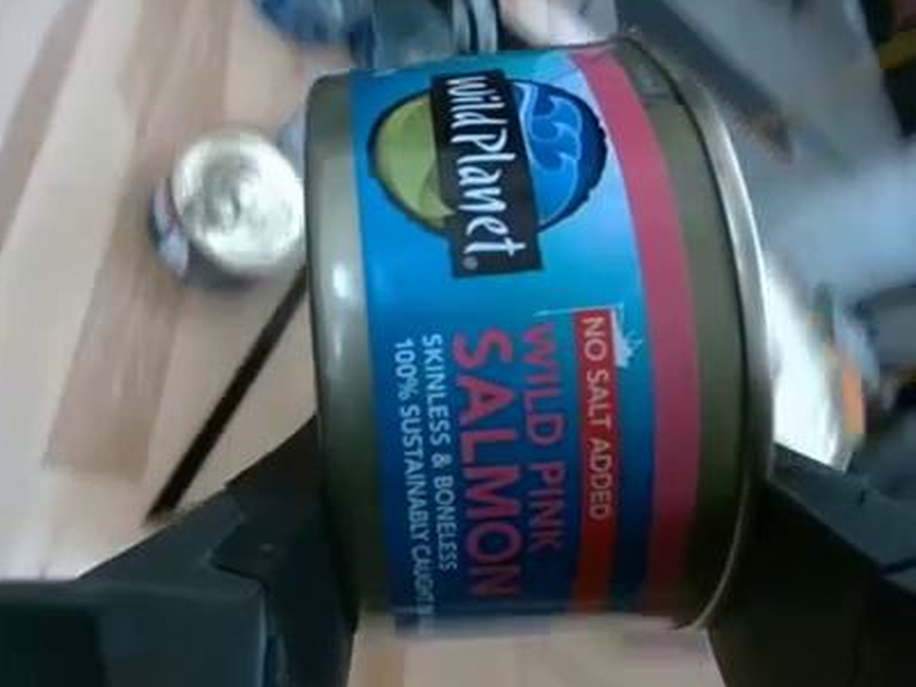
- Quick check: width of the pink-banded salmon can at column 540, row 316?
a: 0.089 m b: 0.045 m c: 0.176 m
- b
- need distance the pink-banded salmon can at column 540, row 316 to the silver-topped can at column 229, row 195
a: 0.701 m b: 0.358 m
- b
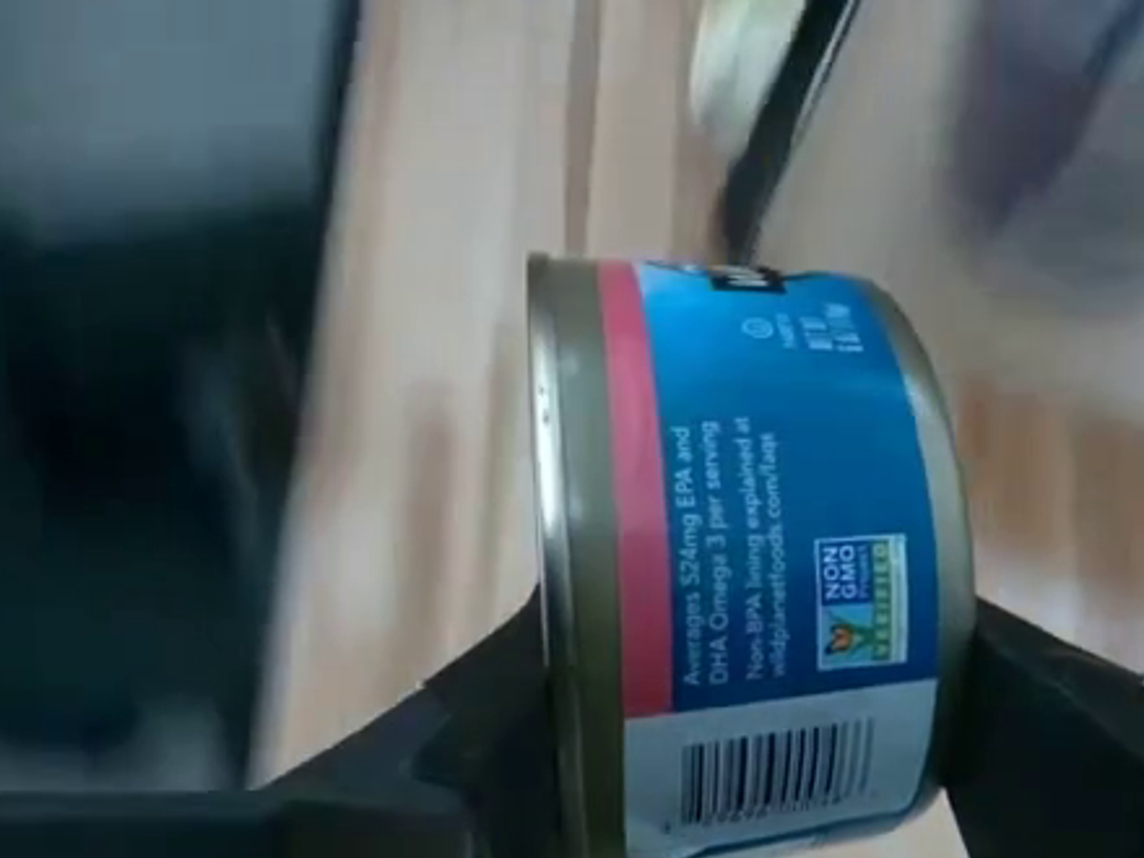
- Quick check: width of the blue-and-red labelled round tin at column 760, row 599?
a: 0.012 m b: 0.006 m c: 0.022 m d: 0.042 m
- d
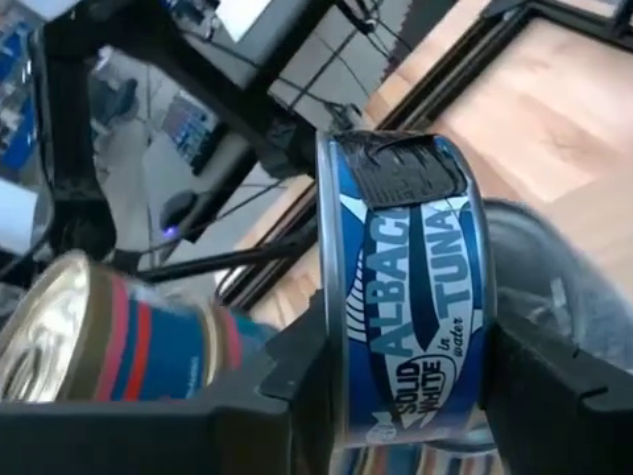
- Quick check: width of the blue-labelled round silver tin at column 408, row 288?
a: 0.068 m b: 0.033 m c: 0.139 m d: 0.016 m
- b
